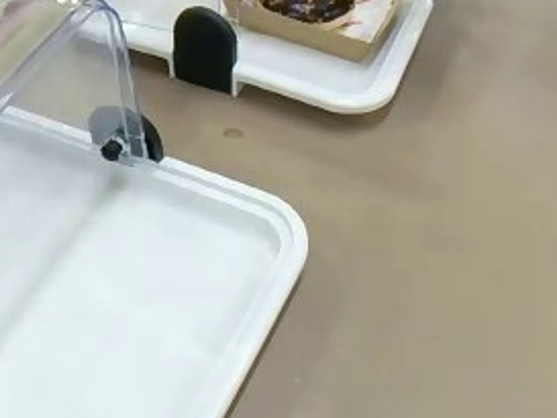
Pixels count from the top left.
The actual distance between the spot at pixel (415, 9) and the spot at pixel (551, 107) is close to 153 mm.
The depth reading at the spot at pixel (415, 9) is 670 mm.
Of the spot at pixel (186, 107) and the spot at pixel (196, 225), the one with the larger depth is the spot at pixel (186, 107).
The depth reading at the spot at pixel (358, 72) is 631 mm.
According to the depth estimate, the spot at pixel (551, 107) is 645 mm from the camera.
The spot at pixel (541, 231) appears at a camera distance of 557 mm.
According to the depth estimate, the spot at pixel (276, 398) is 455 mm from the camera.
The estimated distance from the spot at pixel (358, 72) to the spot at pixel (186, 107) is 150 mm.
